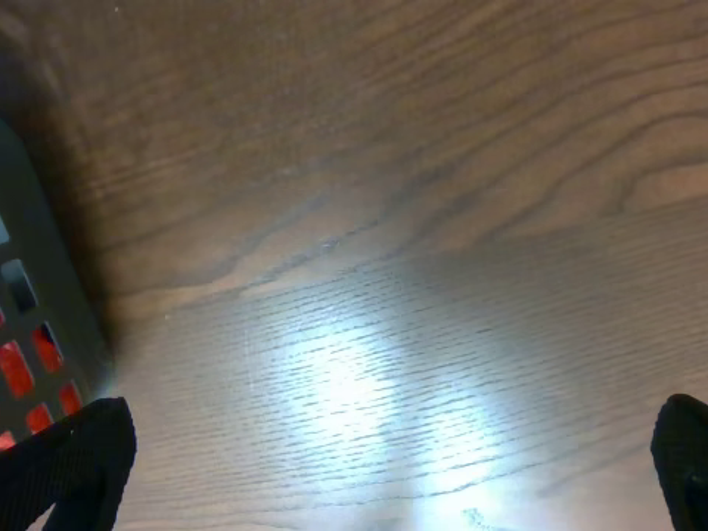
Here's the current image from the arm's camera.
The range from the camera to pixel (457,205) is 26 cm.
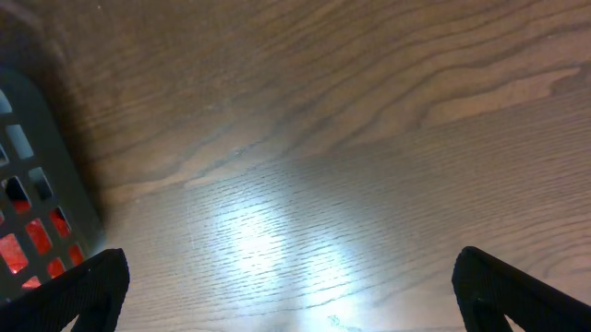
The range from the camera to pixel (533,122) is 25 cm.
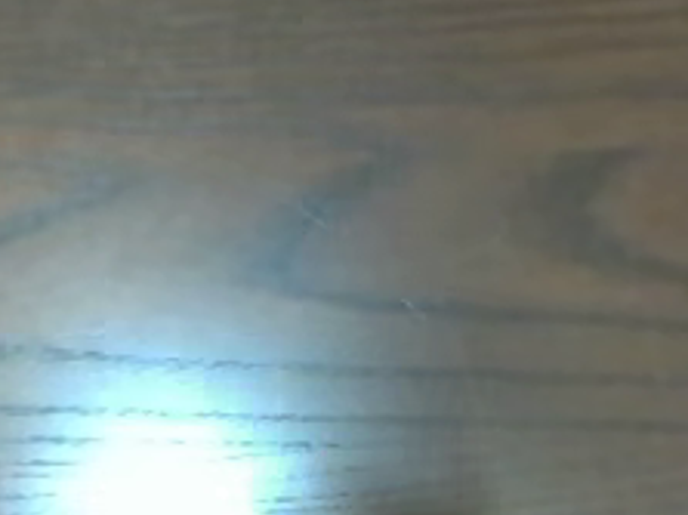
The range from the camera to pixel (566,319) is 33 cm.
